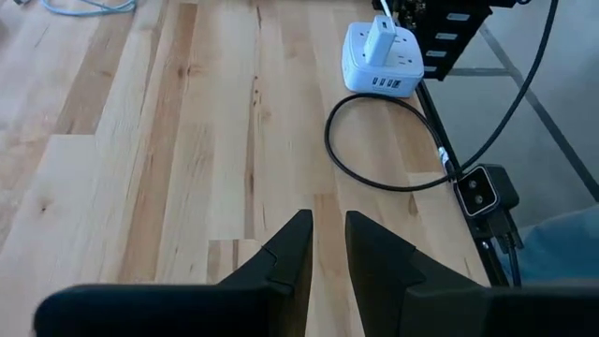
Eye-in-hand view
I need to move sideways to line up with the charger block, and the move is 10.5 cm right.
Only counting the approach direction, the charger block is forward of the fingertip plane by 31.3 cm.
Looking through the wrist camera, the vertical separation between the gripper's forward line and the charger block is 3.4 cm up.
